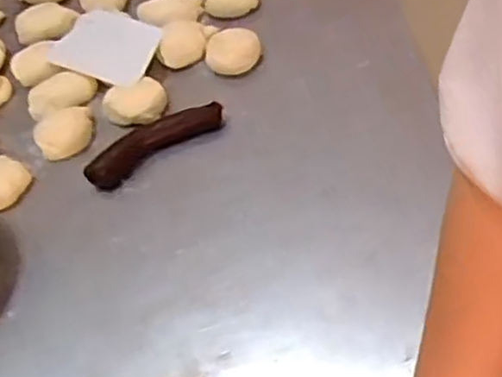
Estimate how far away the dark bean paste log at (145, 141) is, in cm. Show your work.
Endpoints: (87, 181), (221, 104)
True span: about 17.0 cm
Span in pixels = sqrt((221 - 87)^2 + (181 - 104)^2) = 155 px
Focal length: about 670 px
Depth = focal length * true span / span in pixels = 670 * 17.0 / 155 = 73.5 cm
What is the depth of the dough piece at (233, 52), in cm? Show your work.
Endpoints: (205, 52), (262, 52)
True span: about 6.8 cm
Span in pixels = 262 - 205 = 57 px
Depth = focal length * true span / span in pixels = 670 * 6.8 / 57 = 79.9 cm
